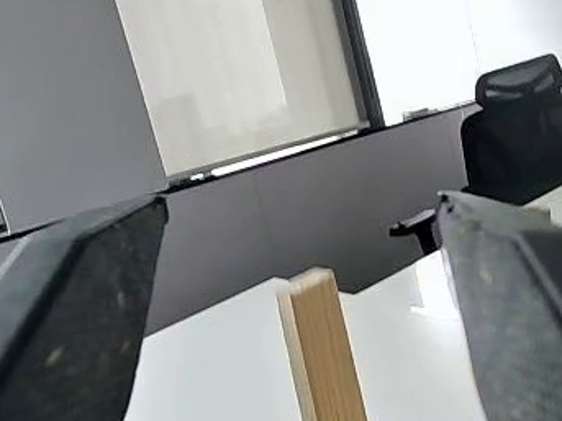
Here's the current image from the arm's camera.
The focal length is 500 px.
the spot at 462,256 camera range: 0.088 metres
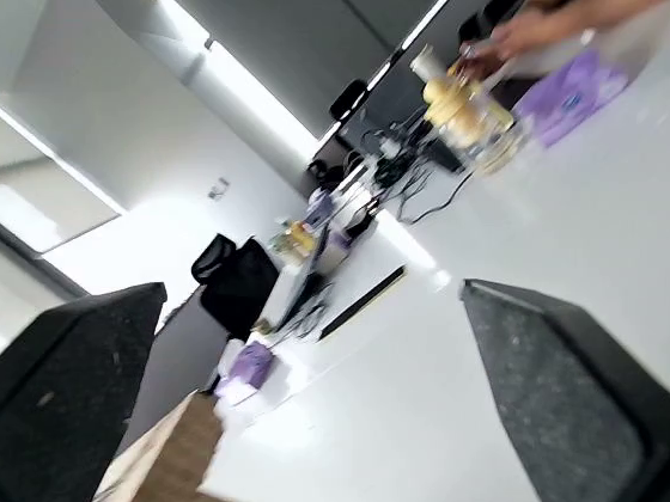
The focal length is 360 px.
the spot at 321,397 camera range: 0.546 metres
